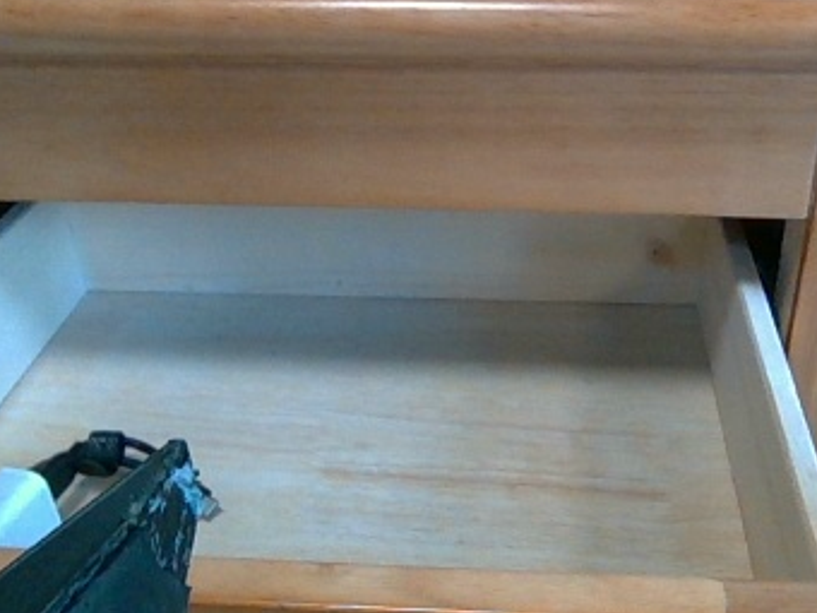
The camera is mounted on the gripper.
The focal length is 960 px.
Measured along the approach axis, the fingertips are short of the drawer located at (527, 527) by 19.3 centimeters.
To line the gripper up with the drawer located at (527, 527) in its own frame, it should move 0.4 centimeters right and 21.1 centimeters down.
